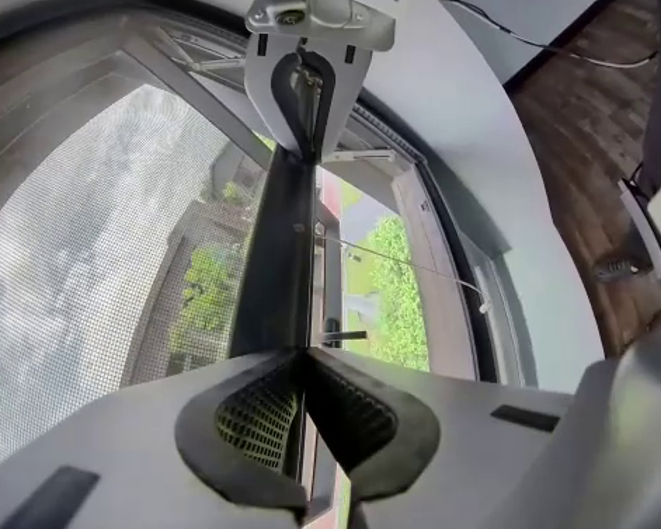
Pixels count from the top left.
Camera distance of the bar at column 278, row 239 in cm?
12.9cm
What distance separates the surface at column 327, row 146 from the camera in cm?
15.9cm
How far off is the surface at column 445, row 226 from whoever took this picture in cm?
41.8cm
